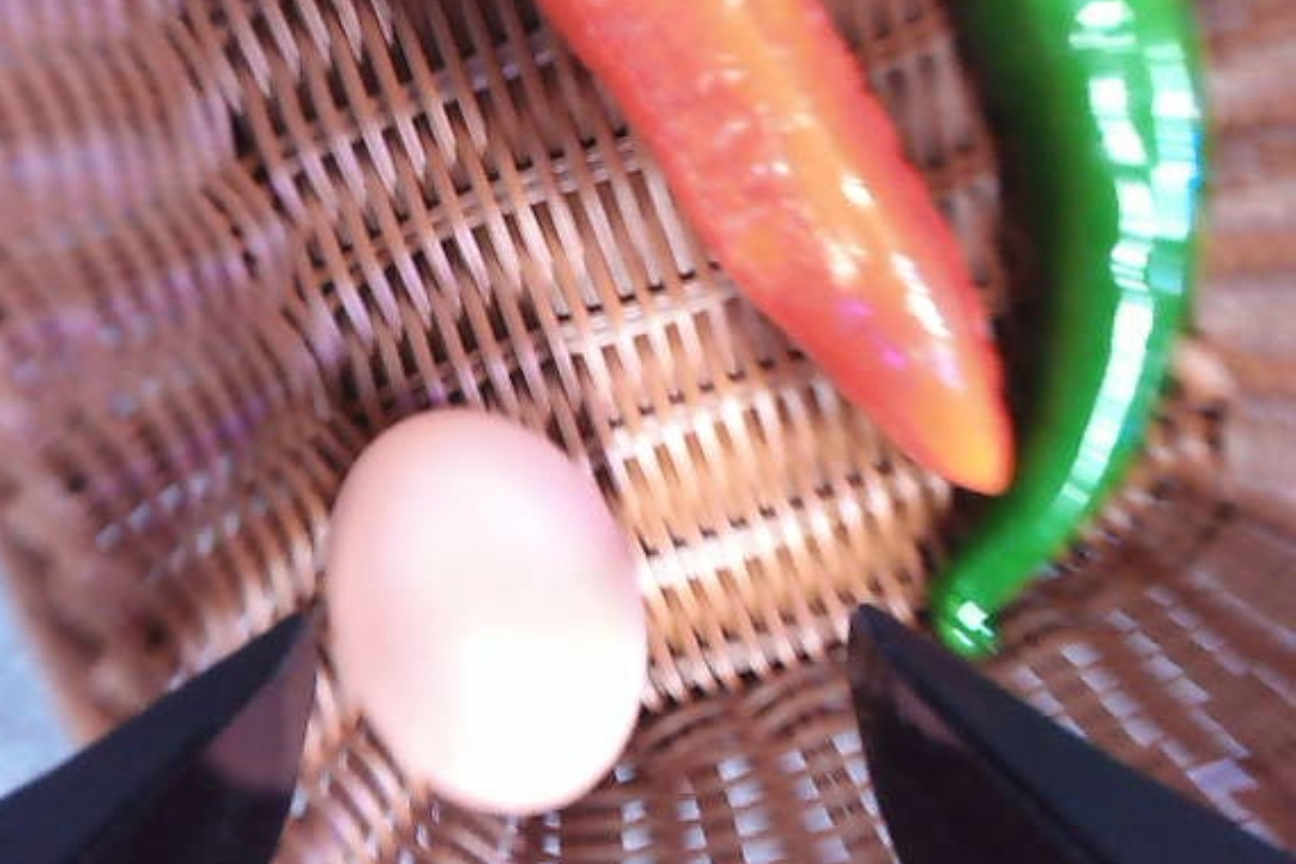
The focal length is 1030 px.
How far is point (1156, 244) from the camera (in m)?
0.143
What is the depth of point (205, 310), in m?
0.148
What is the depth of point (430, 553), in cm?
14.3
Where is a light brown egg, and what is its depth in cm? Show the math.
Location: (485, 605)
Endpoints: (462, 413), (510, 811)
Apparent size = √((510 - 462)² + (811 - 413)²) = 401 px
True size ≈ 5.6 cm
Distance from the camera = focal length · true size / apparent size = 1030 · 5.6 / 401 = 14.4 cm
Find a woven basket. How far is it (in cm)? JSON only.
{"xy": [228, 185], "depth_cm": 15.9}
